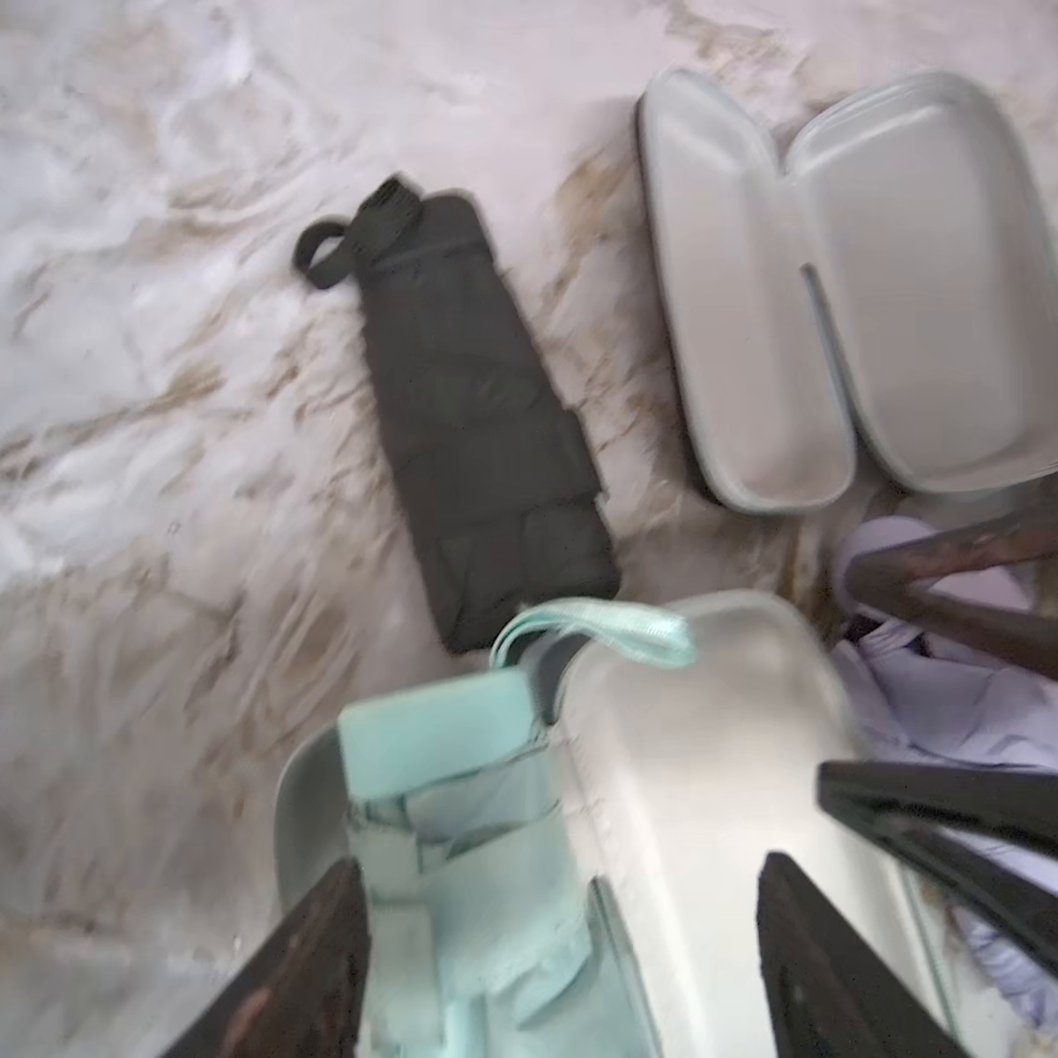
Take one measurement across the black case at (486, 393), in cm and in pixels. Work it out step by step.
Actual size ≈ 5.9 cm
Edges: (381, 435), (545, 370)
Size in the image = √((545 - 381)² + (435 - 370)²) = 176 px
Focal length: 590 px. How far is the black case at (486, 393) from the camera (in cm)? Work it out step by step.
Distance = focal length × actual size / size in the image = 590 × 5.9 / 176 = 19.8 cm
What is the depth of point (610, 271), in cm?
25.8
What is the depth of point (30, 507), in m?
0.20
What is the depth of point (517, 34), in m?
0.28
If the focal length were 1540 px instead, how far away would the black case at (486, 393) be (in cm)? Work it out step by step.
Distance = focal length × actual size / size in the image = 1540 × 5.9 / 176 = 51.6 cm
